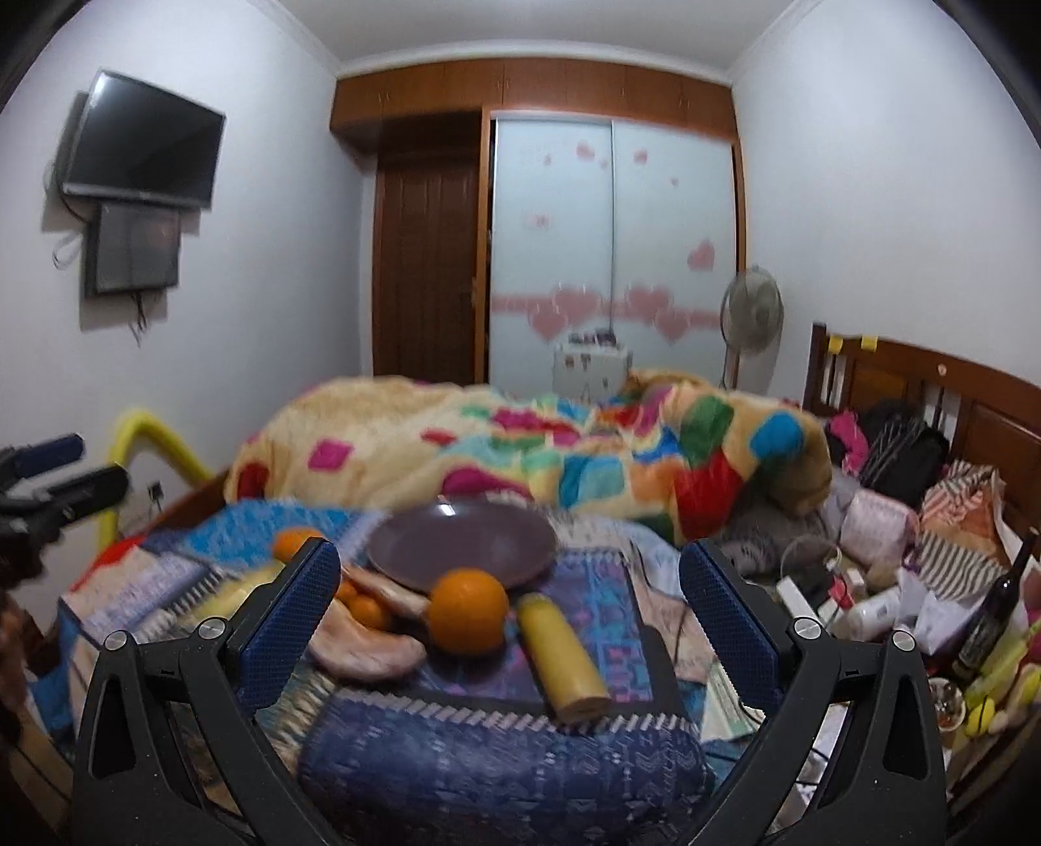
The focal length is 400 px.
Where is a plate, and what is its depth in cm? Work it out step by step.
Position in the image: (507, 541)
Endpoints: (367, 549), (556, 541)
Apparent span = √((556 − 367)² + (549 − 541)²) = 189 px
True span ≈ 19.3 cm
Distance from the camera = focal length × true span ÷ apparent span = 400 × 19.3 ÷ 189 = 40.8 cm
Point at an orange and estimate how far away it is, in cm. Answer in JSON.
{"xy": [468, 609], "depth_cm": 25.1}
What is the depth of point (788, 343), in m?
1.567
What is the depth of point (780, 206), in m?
1.459
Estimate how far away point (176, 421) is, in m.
1.148
